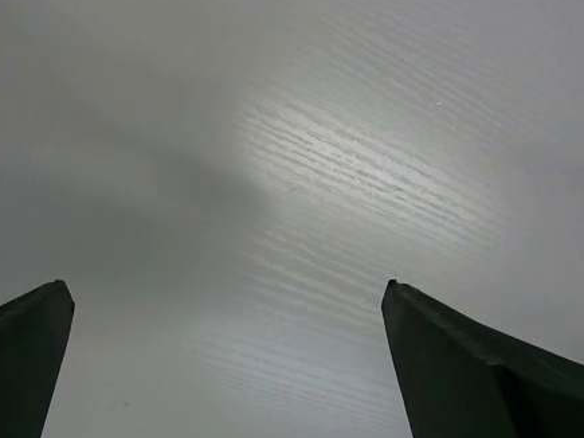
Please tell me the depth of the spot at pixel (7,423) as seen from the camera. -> Roughly 10.4 cm.
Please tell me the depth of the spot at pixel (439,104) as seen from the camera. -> Roughly 22.7 cm.
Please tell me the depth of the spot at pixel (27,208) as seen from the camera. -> Roughly 19.6 cm.
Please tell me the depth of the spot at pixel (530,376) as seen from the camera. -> Roughly 8.1 cm.
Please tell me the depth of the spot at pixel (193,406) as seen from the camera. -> Roughly 23.4 cm.
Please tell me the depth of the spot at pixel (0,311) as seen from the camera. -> Roughly 11.3 cm.
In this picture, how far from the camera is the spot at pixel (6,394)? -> Roughly 10.4 cm.
